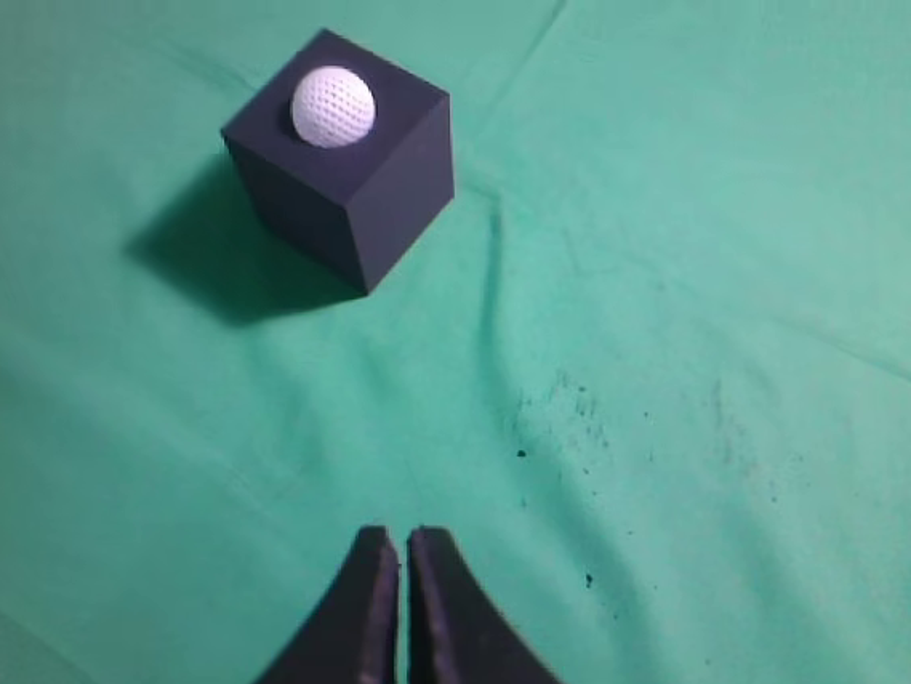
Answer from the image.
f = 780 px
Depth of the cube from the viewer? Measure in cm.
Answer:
36.0 centimeters
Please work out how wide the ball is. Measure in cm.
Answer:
4.0 centimeters
